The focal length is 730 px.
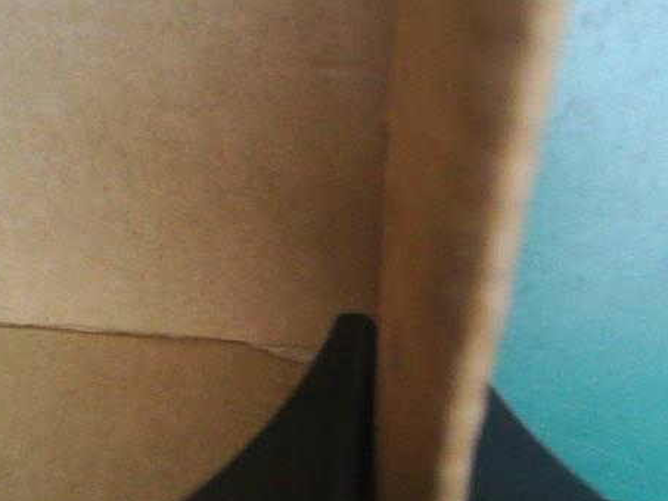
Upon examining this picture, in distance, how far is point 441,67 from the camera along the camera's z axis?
5.87 inches

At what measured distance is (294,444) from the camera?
8.3cm

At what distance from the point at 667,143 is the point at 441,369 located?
0.303ft

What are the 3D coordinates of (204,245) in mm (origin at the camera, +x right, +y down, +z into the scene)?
(-28, -1, 163)

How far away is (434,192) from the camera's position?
15.9 cm

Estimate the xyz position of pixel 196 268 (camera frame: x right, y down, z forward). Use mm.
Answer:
(-30, 4, 165)

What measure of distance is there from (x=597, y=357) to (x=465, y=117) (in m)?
0.069

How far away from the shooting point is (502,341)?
17.4 centimetres

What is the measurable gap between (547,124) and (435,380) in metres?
0.084

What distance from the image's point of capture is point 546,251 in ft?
0.553

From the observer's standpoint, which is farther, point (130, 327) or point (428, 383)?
point (130, 327)

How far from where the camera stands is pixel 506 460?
7.9 centimetres

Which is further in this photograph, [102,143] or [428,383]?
[102,143]

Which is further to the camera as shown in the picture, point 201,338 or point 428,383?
point 201,338

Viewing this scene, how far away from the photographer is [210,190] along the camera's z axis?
0.158 meters

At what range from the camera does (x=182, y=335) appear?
17.2 centimetres

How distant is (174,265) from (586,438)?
108 millimetres

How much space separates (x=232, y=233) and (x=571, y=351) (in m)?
0.085

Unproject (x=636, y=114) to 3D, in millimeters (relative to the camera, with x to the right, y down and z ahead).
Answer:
(67, -30, 156)

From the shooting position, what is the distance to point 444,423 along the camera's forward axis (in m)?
0.087
